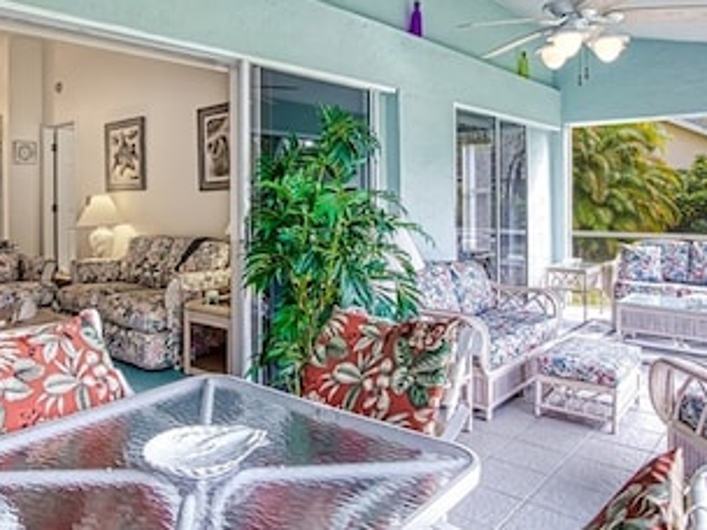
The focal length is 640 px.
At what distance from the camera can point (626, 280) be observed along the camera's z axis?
21.4 ft

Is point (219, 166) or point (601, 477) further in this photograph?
point (219, 166)

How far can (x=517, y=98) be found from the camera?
6.14 meters

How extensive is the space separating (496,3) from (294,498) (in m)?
5.52

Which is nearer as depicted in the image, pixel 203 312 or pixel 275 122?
pixel 275 122

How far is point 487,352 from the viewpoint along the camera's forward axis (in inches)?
145

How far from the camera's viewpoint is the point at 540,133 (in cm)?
709

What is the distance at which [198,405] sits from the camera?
1880 mm

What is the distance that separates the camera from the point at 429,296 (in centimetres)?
431

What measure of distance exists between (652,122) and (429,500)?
23.3ft

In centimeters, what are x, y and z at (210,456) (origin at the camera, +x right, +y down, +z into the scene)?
(-33, 43, 146)

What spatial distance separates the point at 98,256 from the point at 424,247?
3.46m

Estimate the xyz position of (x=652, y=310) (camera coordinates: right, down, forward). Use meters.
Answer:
(2.41, 0.35, 5.47)

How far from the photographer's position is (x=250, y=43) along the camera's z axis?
3.28 meters

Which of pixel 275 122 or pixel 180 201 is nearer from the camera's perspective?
pixel 275 122

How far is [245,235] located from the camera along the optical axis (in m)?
3.45

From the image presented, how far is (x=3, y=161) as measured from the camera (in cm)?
694

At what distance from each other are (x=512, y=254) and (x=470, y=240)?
120cm

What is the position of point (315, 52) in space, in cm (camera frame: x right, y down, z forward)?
(-24, -127, 370)

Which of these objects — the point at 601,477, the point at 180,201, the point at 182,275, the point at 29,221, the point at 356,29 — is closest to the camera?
the point at 601,477

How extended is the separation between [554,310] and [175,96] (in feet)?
12.1

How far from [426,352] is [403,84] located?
2941 millimetres

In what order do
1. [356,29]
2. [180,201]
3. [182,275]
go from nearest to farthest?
1. [356,29]
2. [182,275]
3. [180,201]
